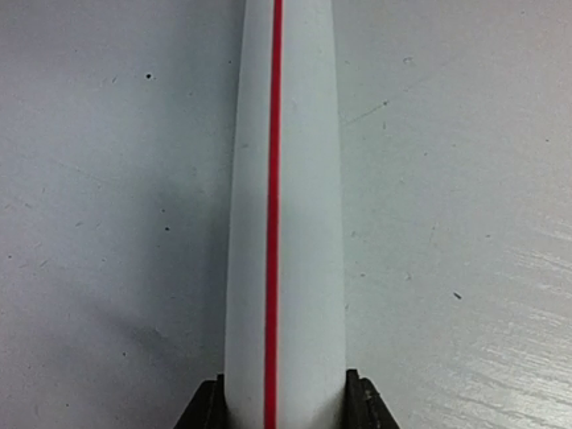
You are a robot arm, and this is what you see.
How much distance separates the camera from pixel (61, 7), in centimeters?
About 17.2 centimeters.
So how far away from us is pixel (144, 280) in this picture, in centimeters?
About 12.0 centimeters.
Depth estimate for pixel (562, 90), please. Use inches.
About 4.4 inches.
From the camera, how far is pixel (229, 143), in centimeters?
About 12.8 centimeters.
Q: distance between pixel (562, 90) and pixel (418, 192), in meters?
About 0.056 meters.
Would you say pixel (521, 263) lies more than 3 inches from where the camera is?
Yes.
